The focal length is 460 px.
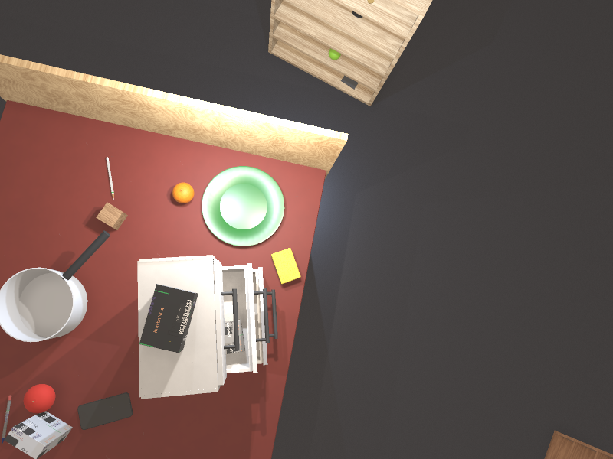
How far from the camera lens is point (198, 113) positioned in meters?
1.259

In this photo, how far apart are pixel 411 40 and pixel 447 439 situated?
209.3cm

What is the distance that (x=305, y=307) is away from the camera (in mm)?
2266

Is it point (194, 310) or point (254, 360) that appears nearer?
point (194, 310)

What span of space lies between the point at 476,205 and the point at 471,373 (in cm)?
86.2

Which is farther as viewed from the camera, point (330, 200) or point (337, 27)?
point (330, 200)

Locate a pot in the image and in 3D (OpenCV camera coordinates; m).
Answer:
[45, 300], at (-0.767, 0.208, 1.364)

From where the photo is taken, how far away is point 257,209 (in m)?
1.479

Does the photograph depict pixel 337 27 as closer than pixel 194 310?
No

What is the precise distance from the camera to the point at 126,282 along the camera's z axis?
4.599ft

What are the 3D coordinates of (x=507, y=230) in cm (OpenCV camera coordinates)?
(106.2, 0.6, 245.1)

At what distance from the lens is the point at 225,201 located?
57.92 inches

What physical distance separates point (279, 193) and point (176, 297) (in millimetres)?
616

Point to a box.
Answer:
(38, 434)

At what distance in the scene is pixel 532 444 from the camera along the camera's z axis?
2.287 metres

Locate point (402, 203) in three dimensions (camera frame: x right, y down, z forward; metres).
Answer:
(0.499, -0.137, 2.408)

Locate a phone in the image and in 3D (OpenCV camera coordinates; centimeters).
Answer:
(105, 411), at (-57.7, 52.2, 133.1)

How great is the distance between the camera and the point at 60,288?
137.3cm

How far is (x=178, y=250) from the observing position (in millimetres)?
1434

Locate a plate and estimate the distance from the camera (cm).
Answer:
(243, 206), 147.5 cm

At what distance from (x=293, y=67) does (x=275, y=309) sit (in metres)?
1.548
